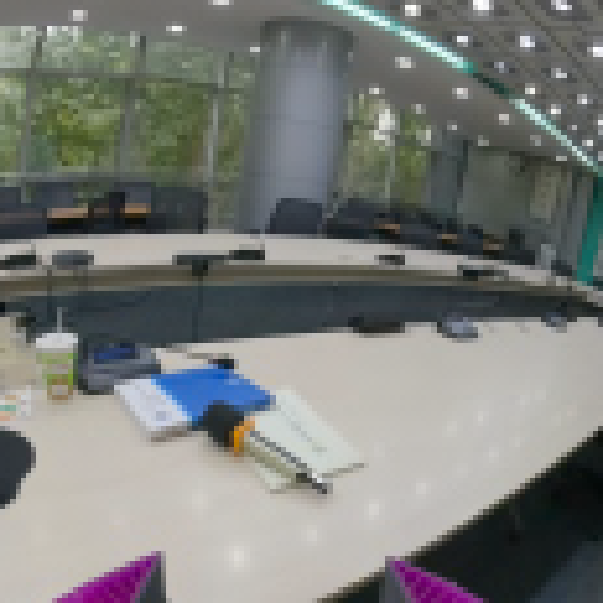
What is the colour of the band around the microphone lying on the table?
Orange
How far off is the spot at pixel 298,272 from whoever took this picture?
2.61 m.
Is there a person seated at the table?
No
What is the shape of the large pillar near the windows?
The pillar is cylindrical.
